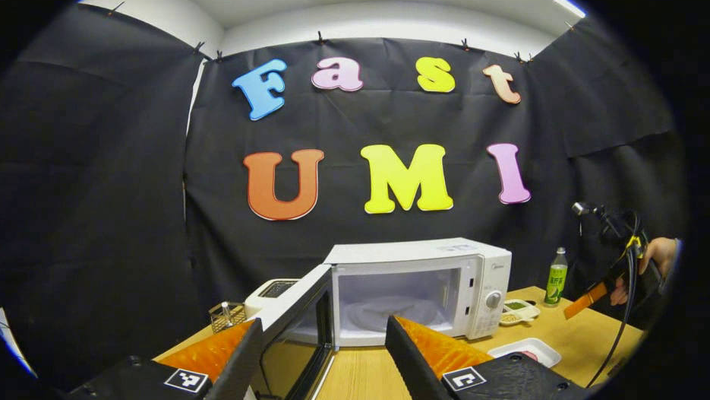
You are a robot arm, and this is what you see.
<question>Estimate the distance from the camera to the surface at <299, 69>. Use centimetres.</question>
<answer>94.3 cm</answer>
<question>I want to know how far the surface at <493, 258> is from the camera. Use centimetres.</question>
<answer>44.1 cm</answer>
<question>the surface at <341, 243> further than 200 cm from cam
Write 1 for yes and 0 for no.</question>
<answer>0</answer>
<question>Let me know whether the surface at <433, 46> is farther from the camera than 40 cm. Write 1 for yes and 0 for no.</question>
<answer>1</answer>
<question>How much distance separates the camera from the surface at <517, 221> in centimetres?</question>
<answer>87.6 cm</answer>
